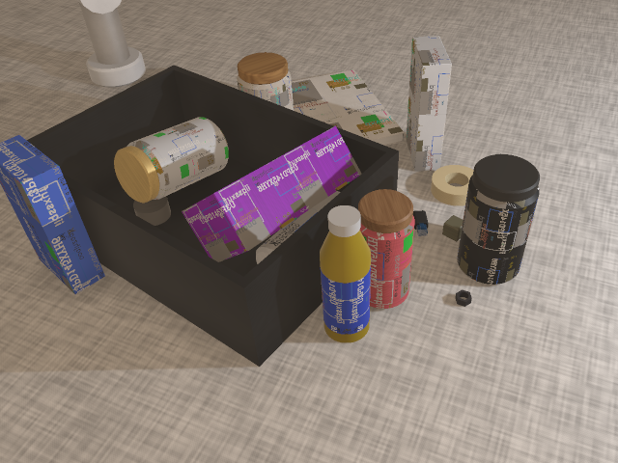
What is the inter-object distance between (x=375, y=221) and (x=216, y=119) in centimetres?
37.3

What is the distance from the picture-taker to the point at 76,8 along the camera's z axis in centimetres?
135.7

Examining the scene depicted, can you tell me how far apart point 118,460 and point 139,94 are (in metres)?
0.49

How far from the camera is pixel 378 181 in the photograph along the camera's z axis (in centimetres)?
66.8

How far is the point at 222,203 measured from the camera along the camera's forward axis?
0.58 metres

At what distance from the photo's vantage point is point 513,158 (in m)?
0.63

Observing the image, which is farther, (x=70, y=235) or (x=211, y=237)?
(x=70, y=235)

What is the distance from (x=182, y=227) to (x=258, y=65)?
0.776 feet

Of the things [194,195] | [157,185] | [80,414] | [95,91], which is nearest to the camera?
[80,414]

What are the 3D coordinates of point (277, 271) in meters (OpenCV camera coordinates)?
(-0.030, 0.038, 0.571)

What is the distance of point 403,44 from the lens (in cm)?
115.1

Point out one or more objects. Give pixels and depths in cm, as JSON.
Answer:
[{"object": "plug", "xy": [421, 223], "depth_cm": 74.8}, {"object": "box", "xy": [428, 101], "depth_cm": 77.1}, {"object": "jar", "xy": [171, 159], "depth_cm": 75.2}]

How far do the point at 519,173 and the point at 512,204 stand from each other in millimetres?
36

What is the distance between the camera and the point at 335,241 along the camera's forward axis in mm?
550

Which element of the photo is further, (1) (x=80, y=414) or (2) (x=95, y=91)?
(2) (x=95, y=91)

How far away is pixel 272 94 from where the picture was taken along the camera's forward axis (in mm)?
795

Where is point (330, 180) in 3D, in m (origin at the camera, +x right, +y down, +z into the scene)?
(0.025, -0.057, 0.673)

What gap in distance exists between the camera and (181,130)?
783 mm
